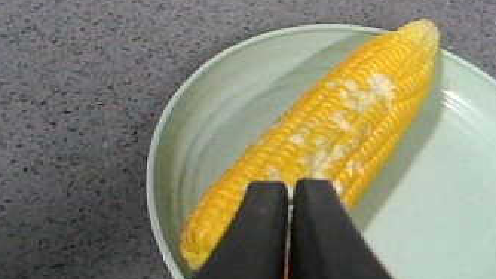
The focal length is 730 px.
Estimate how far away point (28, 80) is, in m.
0.378
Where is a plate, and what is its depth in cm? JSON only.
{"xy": [472, 215], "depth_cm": 34.9}
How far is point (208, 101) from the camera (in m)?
0.361
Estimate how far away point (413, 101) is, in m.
0.348
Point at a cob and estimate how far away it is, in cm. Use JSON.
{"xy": [346, 125], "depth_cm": 31.8}
